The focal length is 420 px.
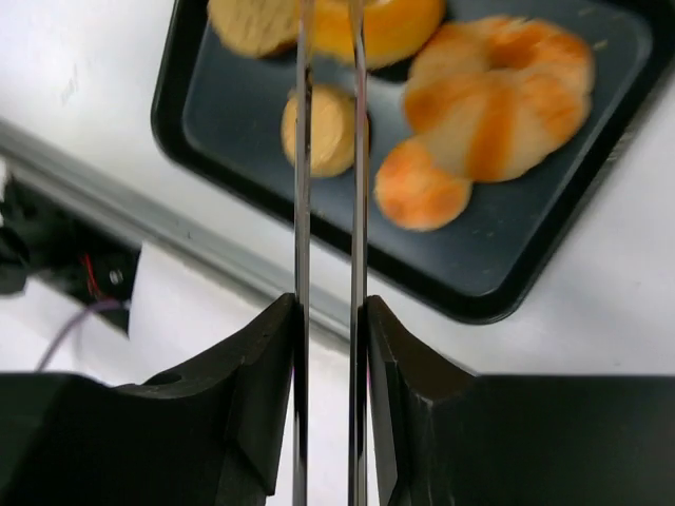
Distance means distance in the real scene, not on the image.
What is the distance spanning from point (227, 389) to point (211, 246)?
0.35 m

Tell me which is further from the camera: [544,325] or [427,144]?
[544,325]

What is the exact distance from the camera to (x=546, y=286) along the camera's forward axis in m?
0.30

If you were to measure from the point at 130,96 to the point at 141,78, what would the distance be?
0.02 m

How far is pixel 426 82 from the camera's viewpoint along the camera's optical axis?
244 mm

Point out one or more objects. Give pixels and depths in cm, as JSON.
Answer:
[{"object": "round bun", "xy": [322, 131], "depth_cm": 29.4}, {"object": "twisted bread", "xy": [501, 90], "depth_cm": 22.5}]

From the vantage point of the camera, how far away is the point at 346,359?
370 mm

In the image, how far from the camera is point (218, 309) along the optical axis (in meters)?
0.41

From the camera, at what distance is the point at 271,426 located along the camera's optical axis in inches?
3.74

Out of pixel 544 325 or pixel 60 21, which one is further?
pixel 60 21

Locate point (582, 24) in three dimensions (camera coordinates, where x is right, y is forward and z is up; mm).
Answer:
(148, 256, 141)

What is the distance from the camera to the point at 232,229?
388 millimetres

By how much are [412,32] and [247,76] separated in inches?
6.22

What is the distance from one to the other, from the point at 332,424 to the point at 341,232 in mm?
189

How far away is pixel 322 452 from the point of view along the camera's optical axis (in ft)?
1.35

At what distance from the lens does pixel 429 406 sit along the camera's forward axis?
0.04 meters

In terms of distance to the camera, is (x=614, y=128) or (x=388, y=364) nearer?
(x=388, y=364)

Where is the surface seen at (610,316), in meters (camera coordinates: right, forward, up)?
(0.188, 0.293, -0.048)
